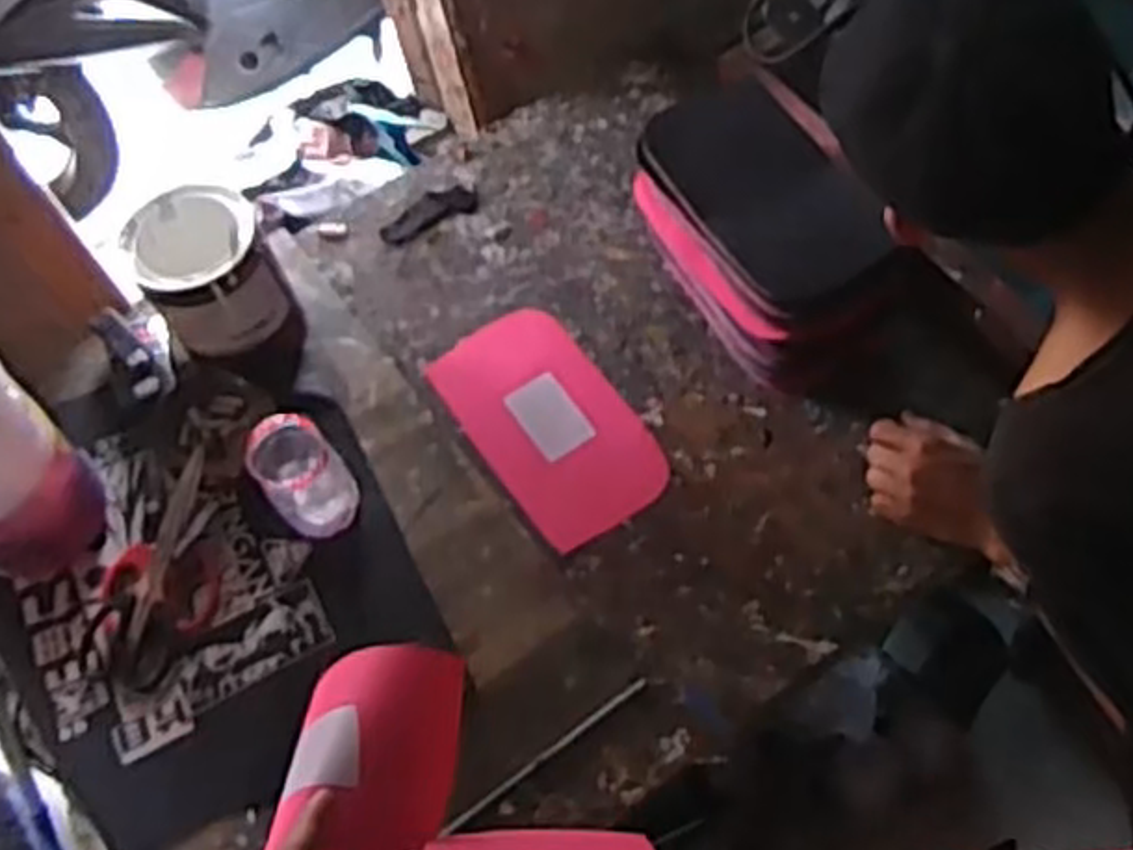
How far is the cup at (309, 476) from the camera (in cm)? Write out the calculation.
Endpoints: (259, 421), (346, 531)
Real span ≈ 11.5 cm
Span in the image = √((346 − 259)² + (531 − 421)²) = 140 px
Focal length ≈ 1220 px
Depth = focal length × real span / span in the image = 1220 × 11.5 / 140 = 100.2 cm
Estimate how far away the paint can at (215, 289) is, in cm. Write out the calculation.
Endpoints: (181, 186), (281, 395)
Real span ≈ 20.5 cm
Span in the image = √((281 − 181)² + (395 − 186)²) = 232 px
Depth = focal length × real span / span in the image = 1220 × 20.5 / 232 = 107.8 cm
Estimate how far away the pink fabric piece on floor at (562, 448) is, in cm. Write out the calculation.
Endpoints: (480, 327), (626, 525)
Real span ≈ 22.0 cm
Span in the image = √((626 − 480)² + (525 − 327)²) = 246 px
Depth = focal length × real span / span in the image = 1220 × 22.0 / 246 = 109.1 cm
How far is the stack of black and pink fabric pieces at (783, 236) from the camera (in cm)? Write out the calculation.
Endpoints: (663, 109), (857, 344)
Real span ≈ 27.5 cm
Span in the image = √((857 − 663)² + (344 − 109)²) = 305 px
Depth = focal length × real span / span in the image = 1220 × 27.5 / 305 = 110.0 cm
